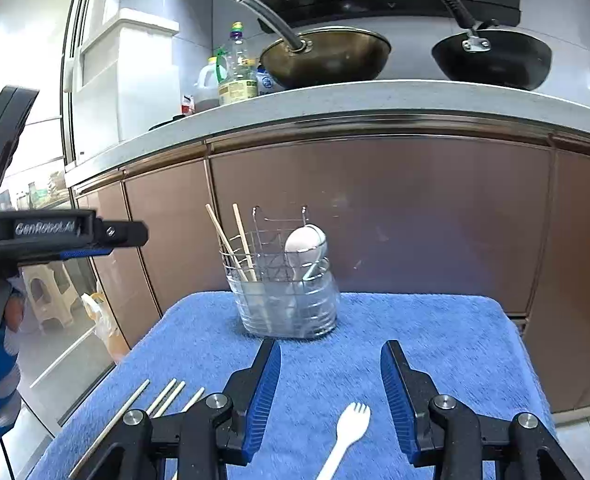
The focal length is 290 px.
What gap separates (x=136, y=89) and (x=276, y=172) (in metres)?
0.448

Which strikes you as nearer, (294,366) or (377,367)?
(377,367)

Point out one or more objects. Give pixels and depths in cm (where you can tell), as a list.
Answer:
- blue towel [440, 351]: 30.4 cm
- wire utensil holder [287, 288]
- white spoon [305, 246]: 33.2 cm
- white plastic fork [329, 463]: 19.4 cm

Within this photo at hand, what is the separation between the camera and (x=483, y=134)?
1.065 ft

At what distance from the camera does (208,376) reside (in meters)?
0.334

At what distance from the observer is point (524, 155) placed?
1.013 feet

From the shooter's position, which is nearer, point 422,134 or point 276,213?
point 422,134

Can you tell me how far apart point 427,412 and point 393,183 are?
37.3 centimetres

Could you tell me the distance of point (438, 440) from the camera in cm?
5.4

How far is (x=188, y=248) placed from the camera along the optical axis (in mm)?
564

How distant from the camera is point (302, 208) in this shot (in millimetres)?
454

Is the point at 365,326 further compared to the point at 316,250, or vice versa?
the point at 365,326

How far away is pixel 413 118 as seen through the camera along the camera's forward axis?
13.86 inches

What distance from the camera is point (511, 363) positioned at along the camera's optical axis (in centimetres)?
25.0

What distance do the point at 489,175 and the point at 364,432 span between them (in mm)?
375

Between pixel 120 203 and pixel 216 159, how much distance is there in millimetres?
308

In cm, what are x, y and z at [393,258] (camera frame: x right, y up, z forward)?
(15.5, -2.8, 43.5)

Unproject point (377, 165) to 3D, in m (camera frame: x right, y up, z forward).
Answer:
(0.116, 0.110, 0.395)
